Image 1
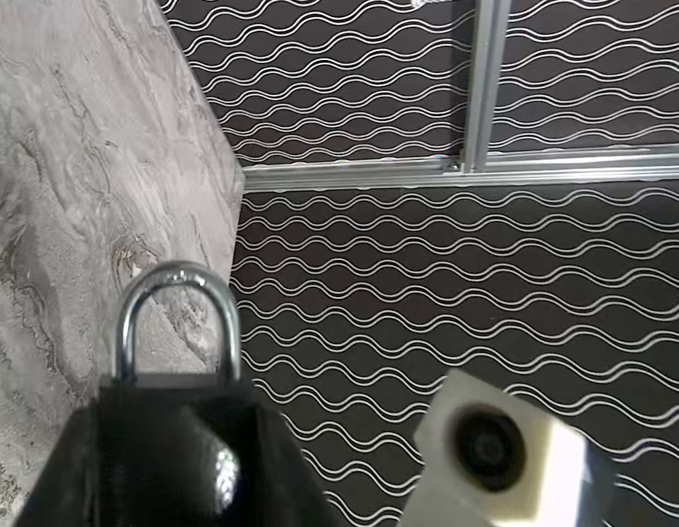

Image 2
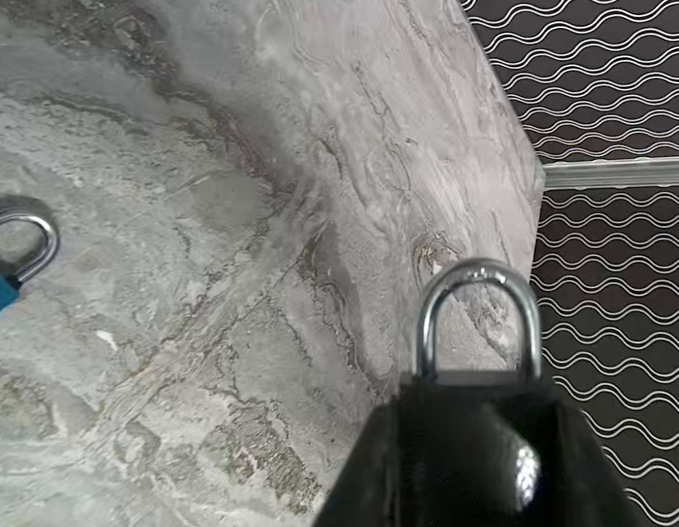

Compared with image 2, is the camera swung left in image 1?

no

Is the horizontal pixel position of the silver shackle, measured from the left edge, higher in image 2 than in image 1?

yes

